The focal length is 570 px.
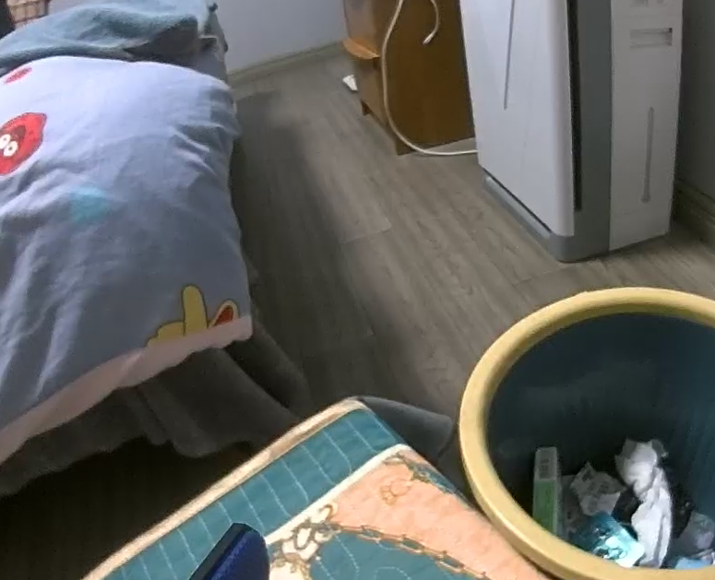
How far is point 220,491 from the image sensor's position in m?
0.39

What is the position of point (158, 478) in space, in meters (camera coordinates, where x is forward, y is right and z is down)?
(0.738, -0.292, 0.249)

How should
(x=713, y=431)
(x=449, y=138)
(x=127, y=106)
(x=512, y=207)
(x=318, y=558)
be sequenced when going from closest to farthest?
(x=318, y=558)
(x=713, y=431)
(x=127, y=106)
(x=512, y=207)
(x=449, y=138)

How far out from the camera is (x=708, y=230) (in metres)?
0.85

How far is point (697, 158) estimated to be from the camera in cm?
84.8

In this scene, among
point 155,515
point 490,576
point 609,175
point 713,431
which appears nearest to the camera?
point 490,576

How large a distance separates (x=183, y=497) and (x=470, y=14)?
3.012ft

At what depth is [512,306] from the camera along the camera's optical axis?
847 mm

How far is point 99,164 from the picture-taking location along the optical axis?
0.43 metres

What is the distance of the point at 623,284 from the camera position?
32.66 inches

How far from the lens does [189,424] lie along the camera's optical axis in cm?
56.1

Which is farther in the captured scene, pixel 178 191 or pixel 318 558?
pixel 178 191

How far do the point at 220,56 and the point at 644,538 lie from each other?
104.5 cm

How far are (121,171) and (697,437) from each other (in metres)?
0.55

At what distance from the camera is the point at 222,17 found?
8.694 feet

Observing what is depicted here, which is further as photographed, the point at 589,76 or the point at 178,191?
the point at 589,76

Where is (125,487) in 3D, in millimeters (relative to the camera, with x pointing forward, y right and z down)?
(738, -349, 263)

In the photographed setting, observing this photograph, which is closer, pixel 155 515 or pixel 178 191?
pixel 178 191

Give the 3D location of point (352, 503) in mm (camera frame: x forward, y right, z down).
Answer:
(357, -7, 139)

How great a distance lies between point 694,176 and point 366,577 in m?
0.90

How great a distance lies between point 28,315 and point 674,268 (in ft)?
2.95

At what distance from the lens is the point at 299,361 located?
34.07 inches

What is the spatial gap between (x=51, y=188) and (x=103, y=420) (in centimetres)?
25.0
